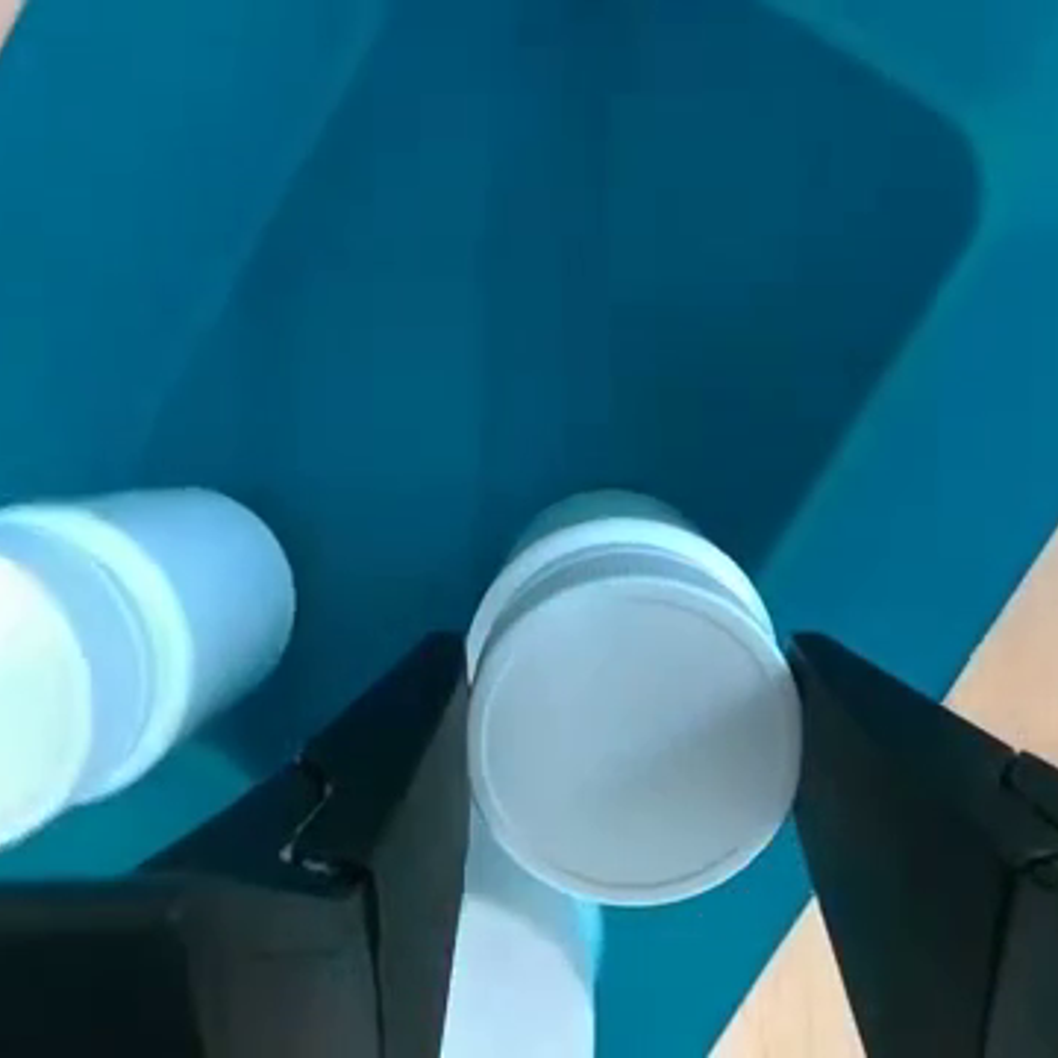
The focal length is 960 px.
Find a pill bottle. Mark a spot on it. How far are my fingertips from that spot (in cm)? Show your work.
Where the fingertips would meet: at (649, 691), depth ≈ 10.9 cm
Pill bottle: at (636, 739), depth ≈ 9.2 cm
Ahead = object depth − fingertip depth = 9.2 − 10.9 = -1.7 cm
Right of the fingertips ≈ -0.3 cm
Down from the fingertips ≈ 0.2 cm
Distance = √(ahead² + right² + down²) = √((-1.7)² + (-0.3)² + 0.2²) = 1.7 cm
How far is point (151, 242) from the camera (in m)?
0.16
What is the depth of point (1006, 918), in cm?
6.5
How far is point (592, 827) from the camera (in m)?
0.09
